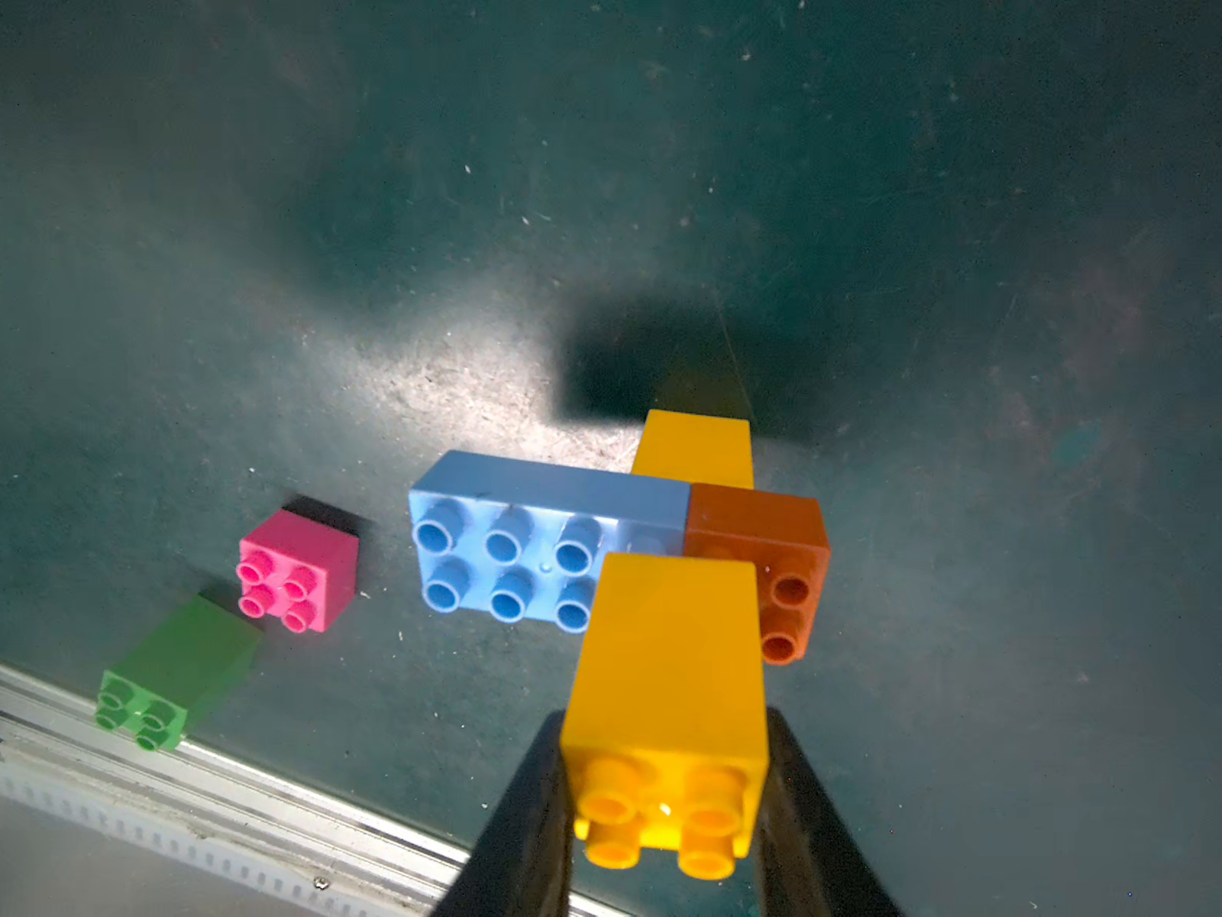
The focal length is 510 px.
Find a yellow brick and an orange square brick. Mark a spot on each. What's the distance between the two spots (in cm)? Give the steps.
Yellow brick: at (665, 750), depth ~ 7.2 cm
Orange square brick: at (757, 526), depth ~ 10.7 cm
Difference in the image plane ~ 3.2 cm
Depth difference = 10.7 - 7.2 = 3.5 cm
Distance = sqrt(difference in the image plane**2 + depth difference**2) = sqrt(3.2**2 + 3.5**2) = 4.7 cm
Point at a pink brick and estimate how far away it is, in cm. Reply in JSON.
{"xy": [299, 558], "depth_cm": 18.7}
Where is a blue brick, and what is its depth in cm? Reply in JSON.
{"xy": [518, 526], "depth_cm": 10.8}
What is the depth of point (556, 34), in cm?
12.8
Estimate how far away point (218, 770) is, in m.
0.289
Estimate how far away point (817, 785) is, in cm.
7.0
